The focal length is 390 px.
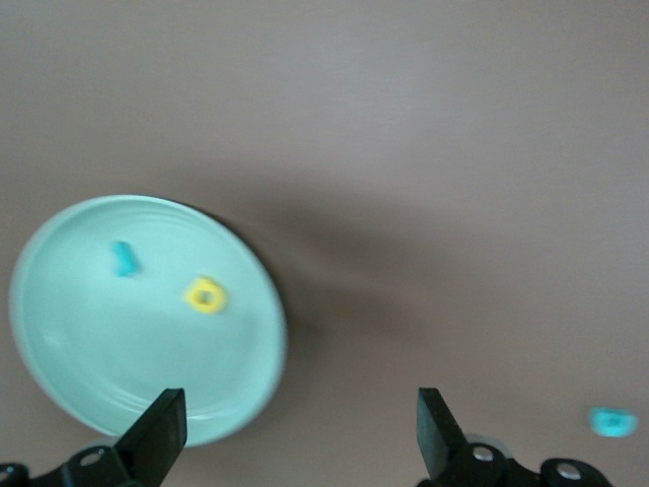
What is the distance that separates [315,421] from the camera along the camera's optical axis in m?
0.33

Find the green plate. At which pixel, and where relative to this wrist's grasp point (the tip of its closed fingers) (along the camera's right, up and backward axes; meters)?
(92, 334), offset (-0.177, -0.007, -0.146)

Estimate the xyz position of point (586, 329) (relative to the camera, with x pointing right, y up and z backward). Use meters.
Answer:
(0.194, -0.061, -0.293)

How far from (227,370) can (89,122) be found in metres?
0.21

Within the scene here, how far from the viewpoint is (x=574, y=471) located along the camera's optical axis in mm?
93

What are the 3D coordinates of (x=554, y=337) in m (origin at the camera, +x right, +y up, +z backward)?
(0.172, -0.068, -0.296)

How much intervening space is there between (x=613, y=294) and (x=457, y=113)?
17.6 cm

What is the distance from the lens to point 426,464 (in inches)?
5.36

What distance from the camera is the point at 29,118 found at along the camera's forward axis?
0.28 meters

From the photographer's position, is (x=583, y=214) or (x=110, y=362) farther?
(x=110, y=362)

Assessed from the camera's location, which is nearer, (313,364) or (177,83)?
(177,83)

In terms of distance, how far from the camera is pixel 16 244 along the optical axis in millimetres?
302

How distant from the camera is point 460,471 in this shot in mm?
97

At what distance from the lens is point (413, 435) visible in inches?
12.74

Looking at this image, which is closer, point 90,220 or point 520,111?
point 520,111

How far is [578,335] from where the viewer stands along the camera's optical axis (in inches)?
11.58

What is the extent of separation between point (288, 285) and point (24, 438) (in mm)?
282

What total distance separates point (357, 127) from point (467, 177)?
0.08 metres
